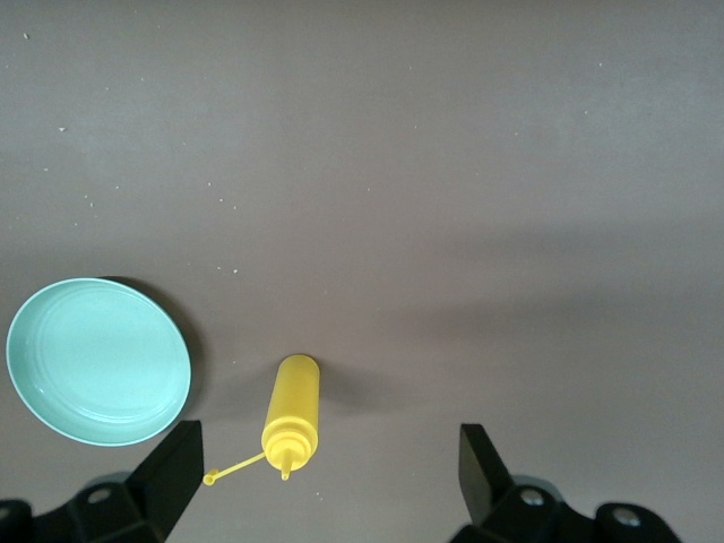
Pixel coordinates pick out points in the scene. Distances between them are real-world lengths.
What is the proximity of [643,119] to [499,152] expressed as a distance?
0.486 feet

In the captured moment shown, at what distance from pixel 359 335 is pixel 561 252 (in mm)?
238

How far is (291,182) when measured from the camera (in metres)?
0.454

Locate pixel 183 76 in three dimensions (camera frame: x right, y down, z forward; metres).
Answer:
(-0.179, -0.195, 0.430)

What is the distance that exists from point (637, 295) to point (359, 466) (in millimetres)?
378

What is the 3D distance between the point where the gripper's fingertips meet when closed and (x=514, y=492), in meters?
0.075

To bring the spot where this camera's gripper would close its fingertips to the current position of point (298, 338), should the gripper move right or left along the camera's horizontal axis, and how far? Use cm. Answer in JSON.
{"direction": "left", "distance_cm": 6.4}

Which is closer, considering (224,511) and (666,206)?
(666,206)

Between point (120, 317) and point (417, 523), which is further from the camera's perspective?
point (417, 523)

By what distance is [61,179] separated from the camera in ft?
1.490

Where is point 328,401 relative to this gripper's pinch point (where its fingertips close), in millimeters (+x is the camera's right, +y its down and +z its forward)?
(-31, 89, 347)

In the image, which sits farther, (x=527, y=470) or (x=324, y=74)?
(x=527, y=470)

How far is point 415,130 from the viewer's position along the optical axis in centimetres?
44.2

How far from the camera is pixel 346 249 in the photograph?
18.45 inches

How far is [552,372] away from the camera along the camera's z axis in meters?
0.502

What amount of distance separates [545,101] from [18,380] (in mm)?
637

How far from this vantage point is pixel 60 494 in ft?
1.777

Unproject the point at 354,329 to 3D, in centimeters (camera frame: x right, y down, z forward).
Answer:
(-1.1, 6.3, 48.9)

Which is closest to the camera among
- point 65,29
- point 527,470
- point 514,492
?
point 514,492

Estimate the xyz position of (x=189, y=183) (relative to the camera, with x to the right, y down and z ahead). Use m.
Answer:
(-0.183, -0.093, 0.455)

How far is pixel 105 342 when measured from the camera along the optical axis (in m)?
0.491

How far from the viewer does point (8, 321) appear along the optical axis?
0.490 meters

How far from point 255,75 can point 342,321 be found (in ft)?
0.883

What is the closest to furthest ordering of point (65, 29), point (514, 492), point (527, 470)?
point (514, 492) < point (65, 29) < point (527, 470)

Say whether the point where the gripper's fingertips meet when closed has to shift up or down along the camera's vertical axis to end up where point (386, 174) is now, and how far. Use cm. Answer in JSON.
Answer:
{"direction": "up", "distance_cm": 16.1}

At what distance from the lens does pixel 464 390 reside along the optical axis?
0.506 meters

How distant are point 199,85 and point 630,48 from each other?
16.78 inches
